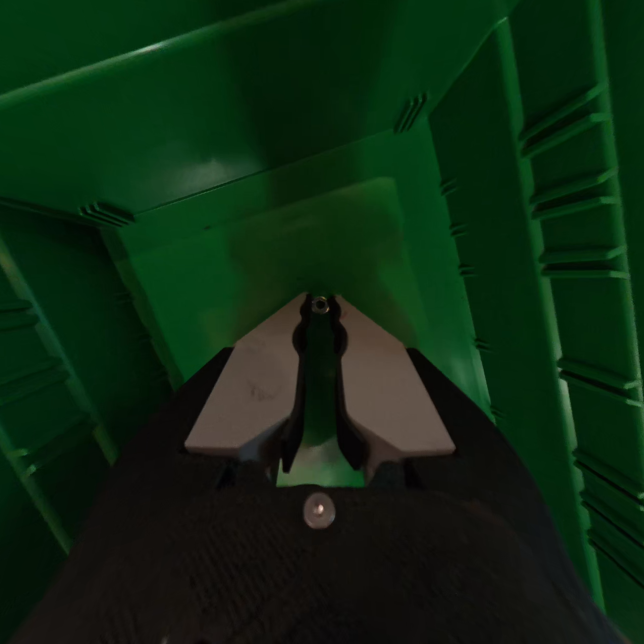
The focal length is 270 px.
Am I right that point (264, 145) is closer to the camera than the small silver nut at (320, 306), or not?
yes
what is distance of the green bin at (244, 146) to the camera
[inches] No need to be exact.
~5 in
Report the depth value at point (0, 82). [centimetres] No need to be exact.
~6 cm
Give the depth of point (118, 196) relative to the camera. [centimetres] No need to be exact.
~12 cm
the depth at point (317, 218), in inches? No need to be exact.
~6 in
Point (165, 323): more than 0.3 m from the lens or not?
no
